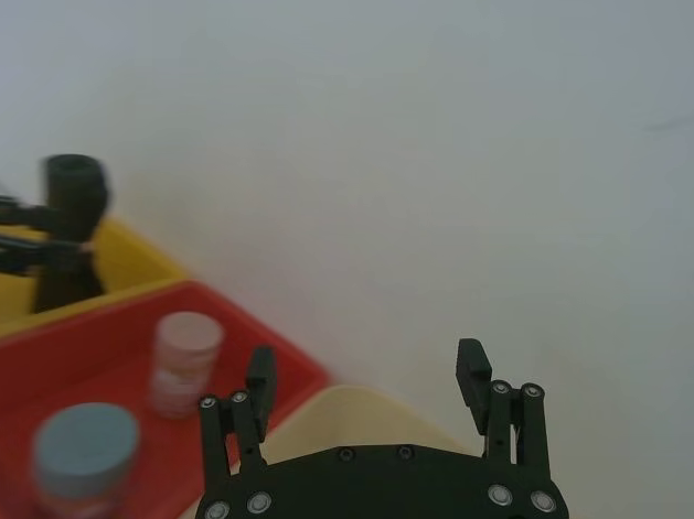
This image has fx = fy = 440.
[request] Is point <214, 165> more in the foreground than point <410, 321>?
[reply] no
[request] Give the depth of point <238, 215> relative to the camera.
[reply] 0.415 metres
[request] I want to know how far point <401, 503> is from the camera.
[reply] 0.098 metres
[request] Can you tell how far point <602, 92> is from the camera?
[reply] 0.260 metres
